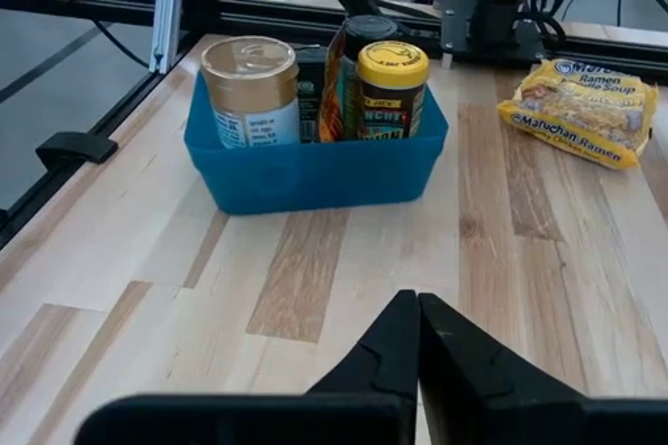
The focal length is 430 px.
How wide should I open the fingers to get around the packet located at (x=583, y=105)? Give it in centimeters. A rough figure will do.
approximately 13 centimeters
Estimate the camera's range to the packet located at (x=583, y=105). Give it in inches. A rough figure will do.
approximately 15 inches
